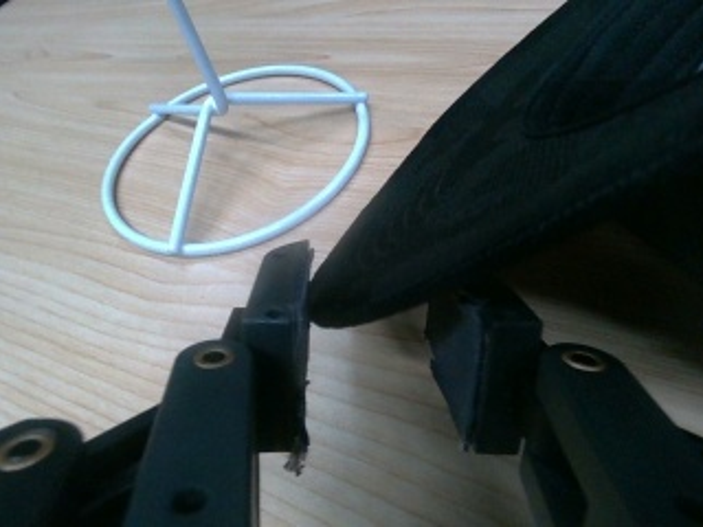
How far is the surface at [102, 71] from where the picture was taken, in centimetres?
32.7 centimetres.

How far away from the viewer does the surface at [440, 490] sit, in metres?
0.130 metres.

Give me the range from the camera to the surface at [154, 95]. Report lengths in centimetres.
29.0 centimetres.

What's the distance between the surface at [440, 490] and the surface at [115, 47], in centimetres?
37.1 centimetres.

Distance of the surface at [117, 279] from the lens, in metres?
0.199 metres.

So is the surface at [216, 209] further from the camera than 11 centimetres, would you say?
Yes.

